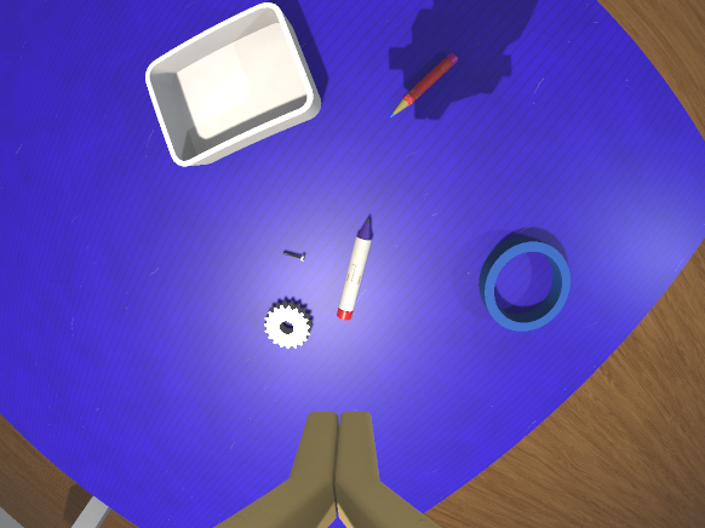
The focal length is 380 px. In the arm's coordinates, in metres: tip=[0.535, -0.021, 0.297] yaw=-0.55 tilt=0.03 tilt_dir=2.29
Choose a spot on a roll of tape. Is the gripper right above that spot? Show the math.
Roll of tape: at (546, 304)
Where the gripper would land: (365, 249)
Offset right in the picture ≈ 0.194 m
Offset up in the picture ≈ -0.063 m
Picture right, in the arm's axes = (cos(yaw), sin(yaw)) = (cos(-0.55), sin(-0.55)) = (0.853, -0.523)
Picture up, in the arm's axes = (-sin(yaw), cos(yaw)) = (0.523, 0.853)
Move = offset right × picture right + offset up × picture up = 0.194 × (0.853, -0.523) + (-0.063) × (0.523, 0.853) = (0.133, -0.155) m
Goal = tip + move = (0.535, -0.021) + (0.133, -0.155) = (0.668, -0.176) m
Length of the move = √(0.133² + (-0.155)²) = 0.204 m
Lined up (within 0.02 m)? 0.204 ≥ 0.02, so no
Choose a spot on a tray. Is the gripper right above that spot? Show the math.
Tray: at (231, 86)
Where the gripper would land: (365, 249)
Offset right in the picture ≈ -0.125 m
Offset up in the picture ≈ 0.167 m
Picture right, in the arm's axes = (cos(yaw), sin(yaw)) = (cos(-0.55), sin(-0.55)) = (0.853, -0.523)
Picture up, in the arm's axes = (-sin(yaw), cos(yaw)) = (0.523, 0.853)
Move = offset right × picture right + offset up × picture up = -0.125 × (0.853, -0.523) + 0.167 × (0.523, 0.853) = (-0.019, 0.208) m
Goal = tip + move = (0.535, -0.021) + (-0.019, 0.208) = (0.516, 0.187) m
Length of the move = √((-0.019)² + 0.208²) = 0.209 m
Lined up (within 0.02 m)? 0.209 ≥ 0.02, so no
